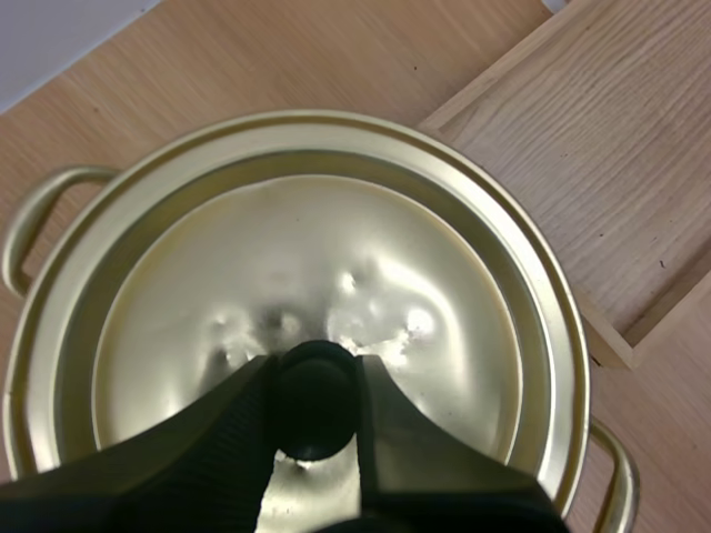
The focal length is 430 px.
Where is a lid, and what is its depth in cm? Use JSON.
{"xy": [272, 232], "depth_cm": 13.7}
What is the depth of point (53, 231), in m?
0.214
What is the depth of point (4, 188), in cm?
21.4
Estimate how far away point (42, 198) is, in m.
0.131
